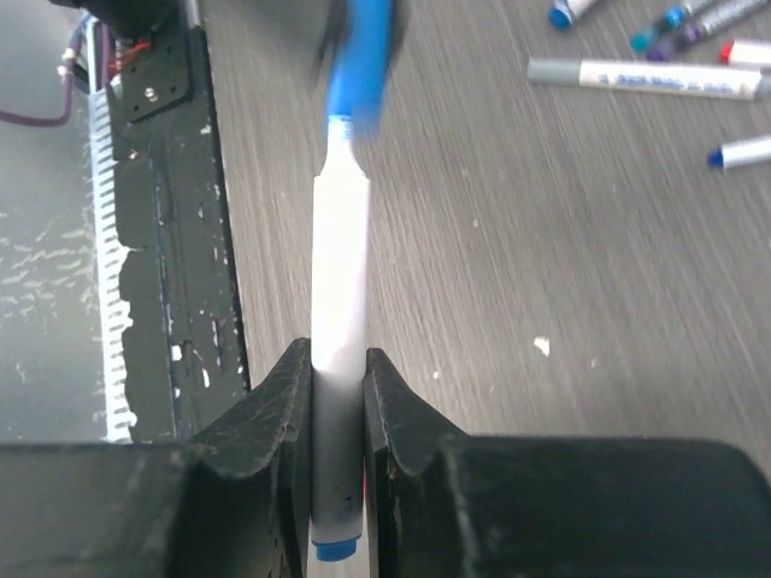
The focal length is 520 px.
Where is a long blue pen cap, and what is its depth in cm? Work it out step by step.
Location: (360, 59)
Edges: (334, 60), (385, 67)
Apparent size = √((385 − 334)² + (67 − 60)²) = 51 px
True size ≈ 1.1 cm
Depth = focal length × true size / apparent size = 520 × 1.1 / 51 = 11.2 cm
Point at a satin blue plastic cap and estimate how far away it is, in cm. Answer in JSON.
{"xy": [331, 553], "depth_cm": 11.7}
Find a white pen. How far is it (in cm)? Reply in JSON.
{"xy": [647, 77], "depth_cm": 28.6}
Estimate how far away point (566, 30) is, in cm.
31.7
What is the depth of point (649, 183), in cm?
28.3
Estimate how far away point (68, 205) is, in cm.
46.2
